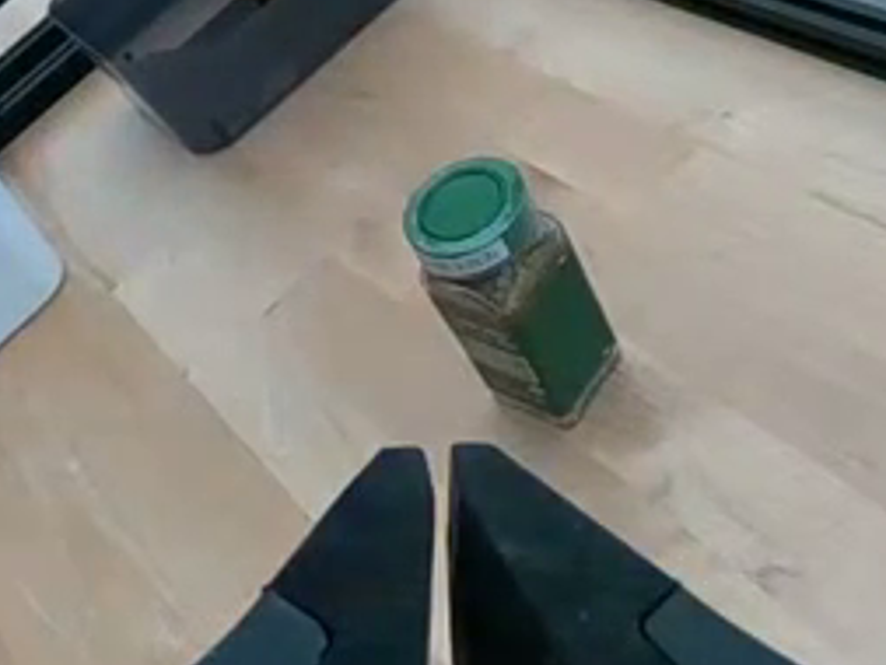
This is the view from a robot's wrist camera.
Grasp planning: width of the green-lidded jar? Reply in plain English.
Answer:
The green-lidded jar is approximately 5.2 cm in width.
